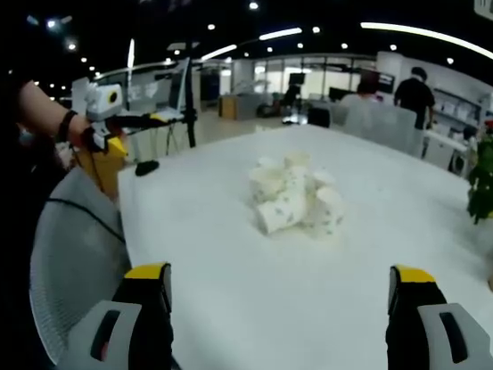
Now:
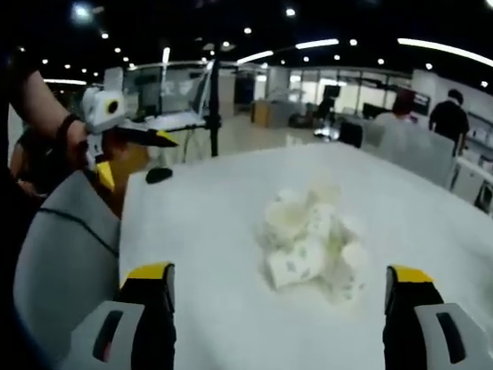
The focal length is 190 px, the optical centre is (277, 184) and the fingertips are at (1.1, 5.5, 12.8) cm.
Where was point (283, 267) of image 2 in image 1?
[272, 212]
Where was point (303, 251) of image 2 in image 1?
[286, 198]
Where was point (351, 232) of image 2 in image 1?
[323, 182]
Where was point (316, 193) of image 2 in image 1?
[291, 160]
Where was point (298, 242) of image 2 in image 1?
[280, 194]
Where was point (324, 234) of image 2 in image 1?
[301, 188]
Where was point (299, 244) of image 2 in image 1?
[281, 195]
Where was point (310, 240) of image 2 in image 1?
[290, 192]
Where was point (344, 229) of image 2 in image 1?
[317, 181]
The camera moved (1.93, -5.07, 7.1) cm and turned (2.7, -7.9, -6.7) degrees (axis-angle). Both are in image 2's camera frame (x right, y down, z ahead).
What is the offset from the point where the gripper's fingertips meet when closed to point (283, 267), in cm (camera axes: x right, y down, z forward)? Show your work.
Match in image 1: (272, 212)
Lens distortion: too large to triangulate
Estimated depth: about 24.4 cm
Right of the camera: about 0.7 cm
Down from the camera: about 11.6 cm
From the fingertips = (right, down, depth) - fingertips = (0.7, 11.6, 24.4) - (1.1, 5.5, 12.8) = (-0.4, 6.1, 11.6) cm
Would the fingertips close on that exact spot? no
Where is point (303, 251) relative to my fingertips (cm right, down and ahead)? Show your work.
Match in image 1: (286, 198)
Lens distortion: too large to triangulate
Estimated depth: about 25.9 cm
Right of the camera: about 3.7 cm
Down from the camera: about 9.8 cm
From the fingertips = (right, down, depth) - fingertips = (3.7, 9.8, 25.9) - (1.1, 5.5, 12.8) = (2.6, 4.3, 13.1) cm
Would the fingertips close on that exact spot? no
